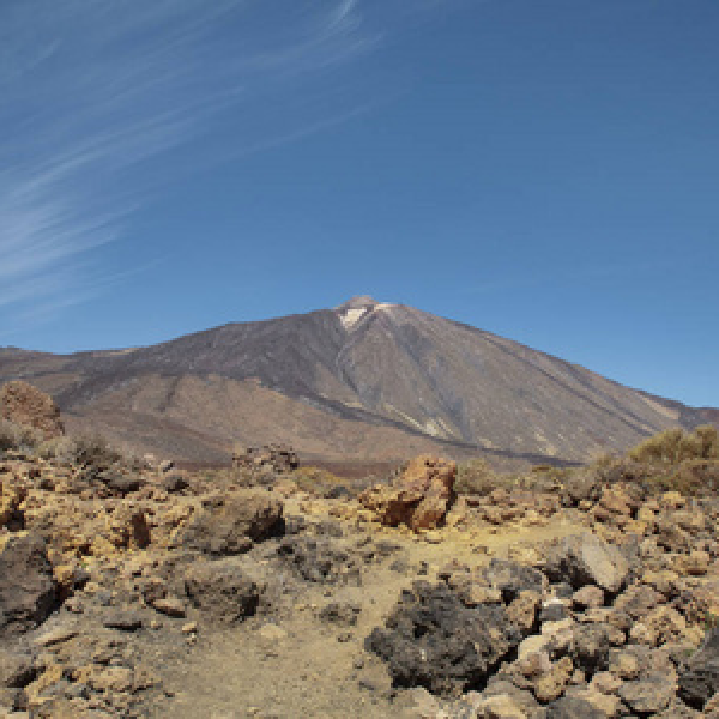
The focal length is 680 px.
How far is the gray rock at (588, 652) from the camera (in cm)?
498.8
